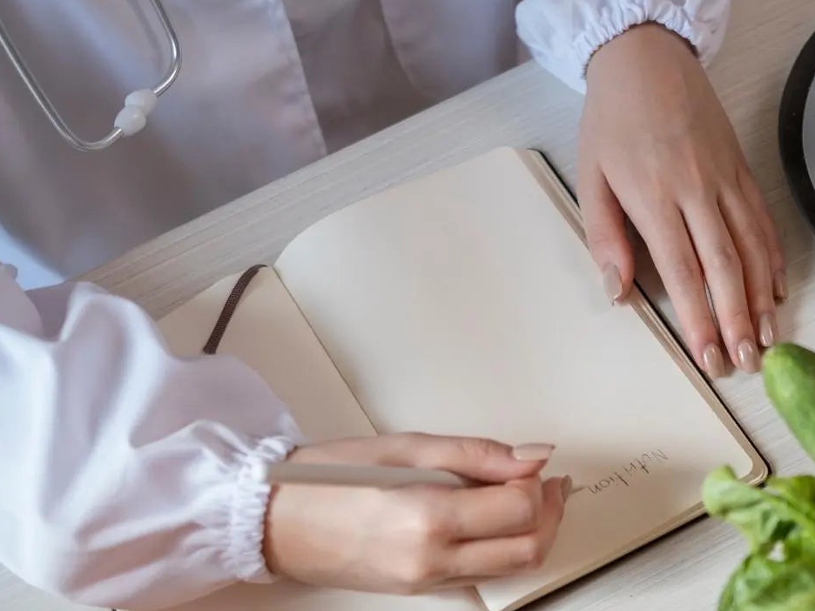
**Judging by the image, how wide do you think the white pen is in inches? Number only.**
0.4

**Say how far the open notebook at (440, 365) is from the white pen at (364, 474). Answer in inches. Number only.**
4.3

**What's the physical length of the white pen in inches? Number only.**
5.8

